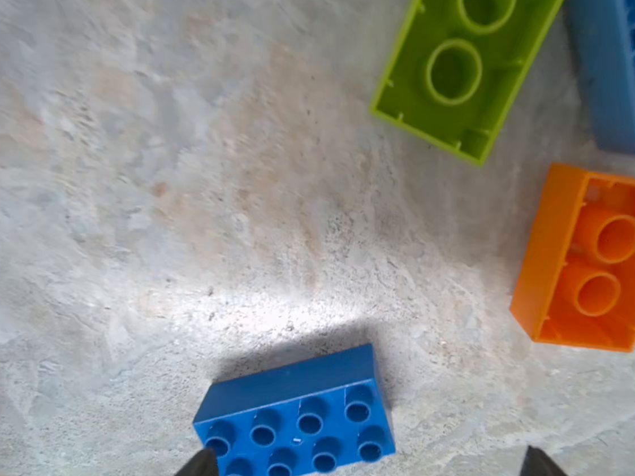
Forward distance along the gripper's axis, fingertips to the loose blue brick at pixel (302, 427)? Roughly 0.024 meters
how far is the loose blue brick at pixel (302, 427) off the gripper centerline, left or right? 0.021 meters left
